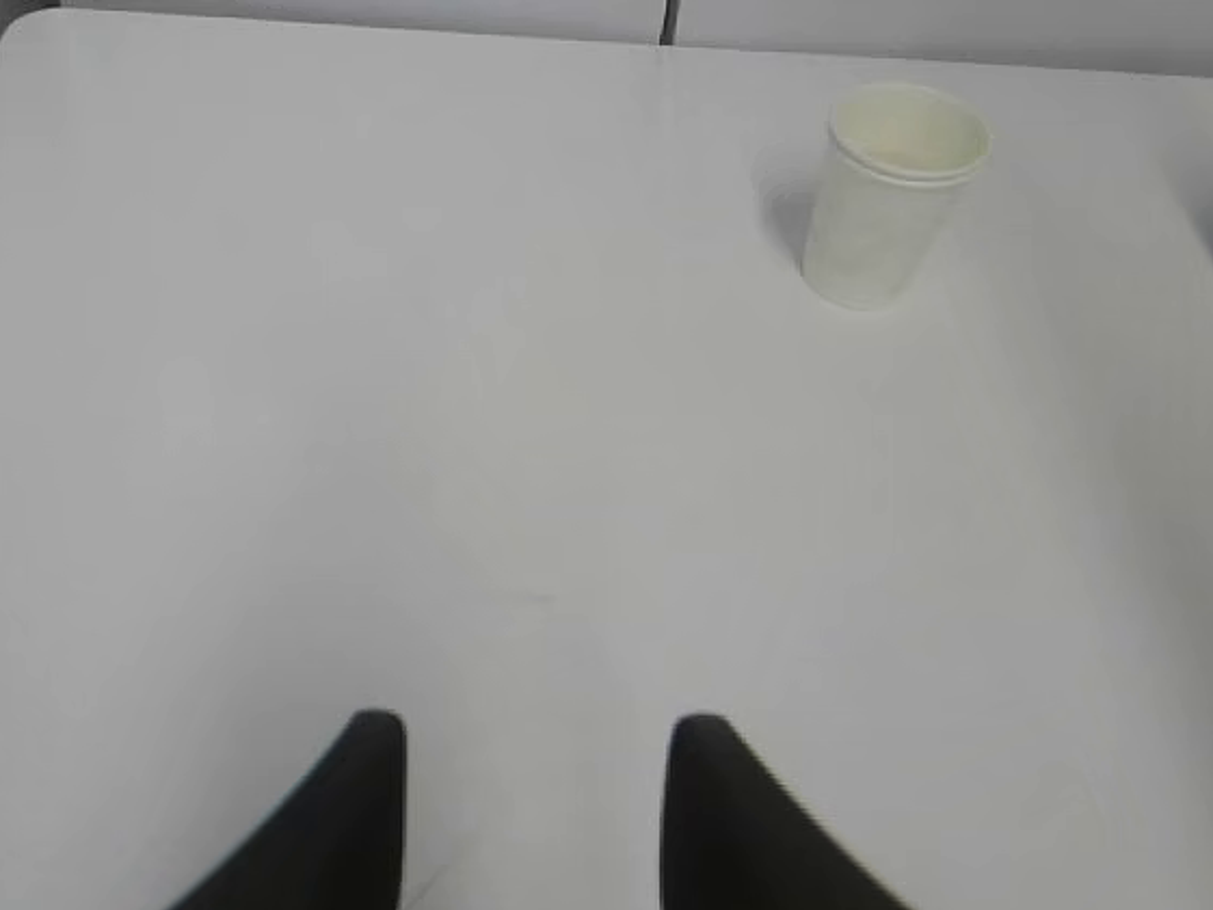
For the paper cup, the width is six centimetres.
